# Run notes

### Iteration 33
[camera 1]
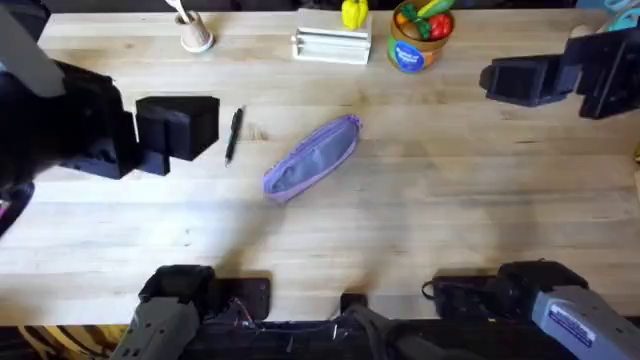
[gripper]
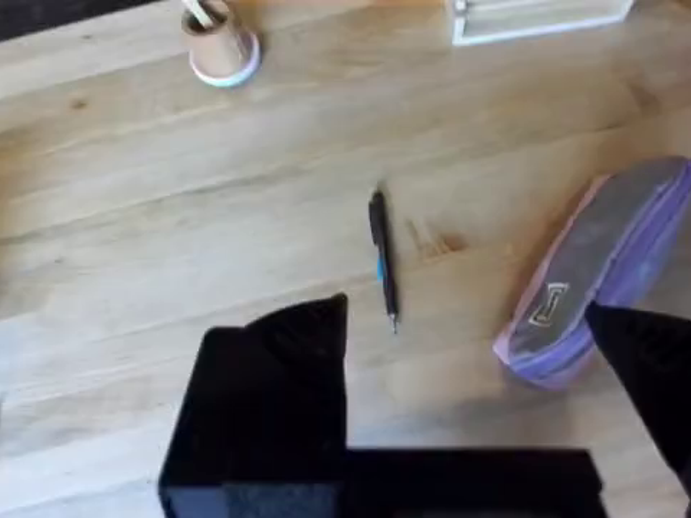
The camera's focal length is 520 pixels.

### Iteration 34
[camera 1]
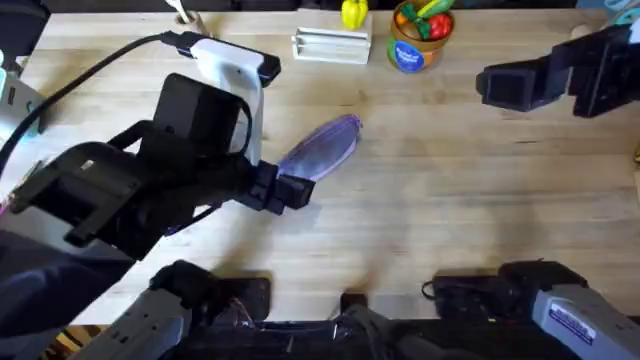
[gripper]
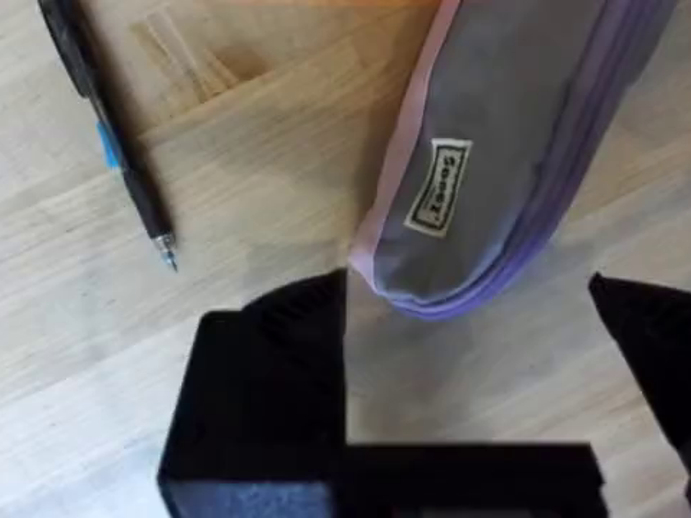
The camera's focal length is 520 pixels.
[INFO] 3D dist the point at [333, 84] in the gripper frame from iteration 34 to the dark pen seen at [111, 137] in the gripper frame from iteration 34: 11.0 cm
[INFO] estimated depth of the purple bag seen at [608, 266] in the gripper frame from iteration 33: 39.0 cm
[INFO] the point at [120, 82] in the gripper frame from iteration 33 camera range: 58.9 cm
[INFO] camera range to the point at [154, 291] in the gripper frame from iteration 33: 52.2 cm
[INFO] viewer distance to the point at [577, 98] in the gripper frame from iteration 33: 51.8 cm
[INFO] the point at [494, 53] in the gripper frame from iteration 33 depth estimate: 54.2 cm
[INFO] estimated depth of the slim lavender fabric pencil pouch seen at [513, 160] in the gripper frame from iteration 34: 18.7 cm
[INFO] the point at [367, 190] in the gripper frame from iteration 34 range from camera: 27.2 cm
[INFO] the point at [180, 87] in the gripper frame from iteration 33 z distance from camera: 57.7 cm
